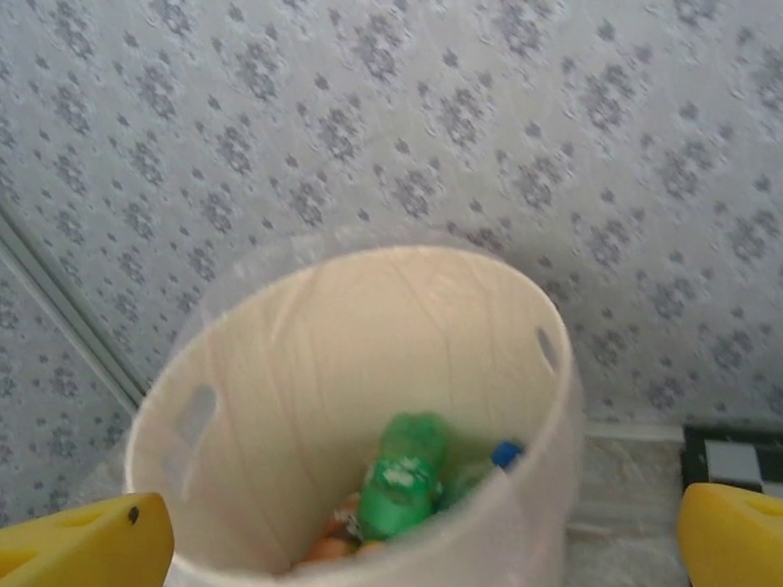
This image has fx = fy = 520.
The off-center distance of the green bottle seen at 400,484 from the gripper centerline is 0.015 m to the left.
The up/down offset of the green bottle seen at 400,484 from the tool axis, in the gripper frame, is 0.227 m down.
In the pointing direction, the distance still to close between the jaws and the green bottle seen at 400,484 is 0.251 m.
